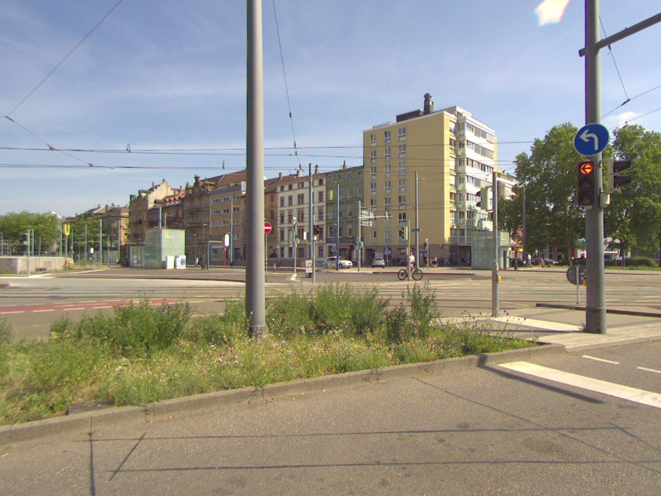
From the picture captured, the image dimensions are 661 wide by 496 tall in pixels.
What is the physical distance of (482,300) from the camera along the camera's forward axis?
45.0 feet

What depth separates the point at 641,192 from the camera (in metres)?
57.4

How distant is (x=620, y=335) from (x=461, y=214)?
62.9 m

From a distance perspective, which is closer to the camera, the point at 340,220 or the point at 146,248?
the point at 146,248

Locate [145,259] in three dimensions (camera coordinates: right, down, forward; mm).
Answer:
(-20494, 1168, 47760)

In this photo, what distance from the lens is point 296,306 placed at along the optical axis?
7.85 metres

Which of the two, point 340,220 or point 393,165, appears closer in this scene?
point 393,165

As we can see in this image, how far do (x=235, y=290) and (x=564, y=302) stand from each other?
9.46 m

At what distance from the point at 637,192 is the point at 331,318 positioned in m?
65.6

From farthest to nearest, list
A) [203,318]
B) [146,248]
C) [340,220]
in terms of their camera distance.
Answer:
[340,220], [146,248], [203,318]

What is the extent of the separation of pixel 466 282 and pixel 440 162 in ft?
154

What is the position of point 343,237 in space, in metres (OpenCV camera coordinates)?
(2.36, -1.77, 78.64)

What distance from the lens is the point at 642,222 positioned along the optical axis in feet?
192

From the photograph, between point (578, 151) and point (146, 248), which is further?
point (146, 248)

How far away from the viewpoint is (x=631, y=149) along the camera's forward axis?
59.9 m

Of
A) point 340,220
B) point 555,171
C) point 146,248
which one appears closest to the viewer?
point 146,248

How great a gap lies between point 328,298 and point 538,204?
62.1 m

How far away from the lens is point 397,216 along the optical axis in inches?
2796

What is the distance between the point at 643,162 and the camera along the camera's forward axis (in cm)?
5701

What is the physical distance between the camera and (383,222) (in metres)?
72.8

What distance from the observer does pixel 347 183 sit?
7821 centimetres

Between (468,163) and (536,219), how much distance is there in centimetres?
1345

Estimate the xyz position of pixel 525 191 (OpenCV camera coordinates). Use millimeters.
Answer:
(29013, -8132, 63957)
